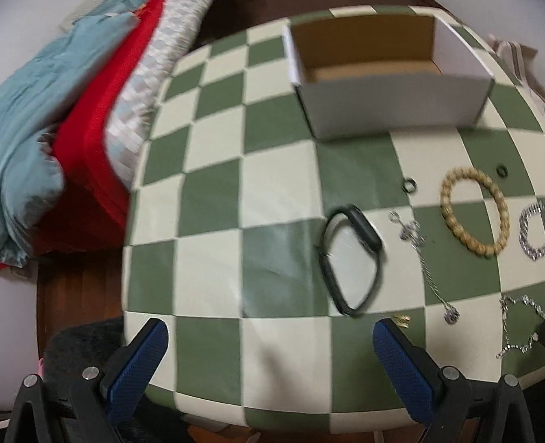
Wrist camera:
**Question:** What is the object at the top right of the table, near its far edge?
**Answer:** It is an open box with white or grey outer sides and a brown inside.

**Question:** What is the distance between the camera and the table at <210, 264>, in millimetres?
**Answer:** 224

**Question:** Where along the depth axis is the point at <70, 320>, counting from the camera, in millimetres?
**Answer:** 922

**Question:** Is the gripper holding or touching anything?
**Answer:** No, the gripper's fingers are apart with nothing held between them.

**Question:** Range to the open white cardboard box at <389, 105>, in millimetres?
**Answer:** 180

**Question:** What is the distance between the camera and the point at <120, 213>, in millimetres?
**Answer:** 450

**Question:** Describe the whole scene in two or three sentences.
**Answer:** A table covered with a green and cream checkered cloth holds an open box and several pieces of jewelry, including a black bangle, a beaded bracelet, silver chains and small rings. Red and blue fabric is piled beside the table on the left. Two dark blue and black gripper fingers reach in from the bottom of the picture.

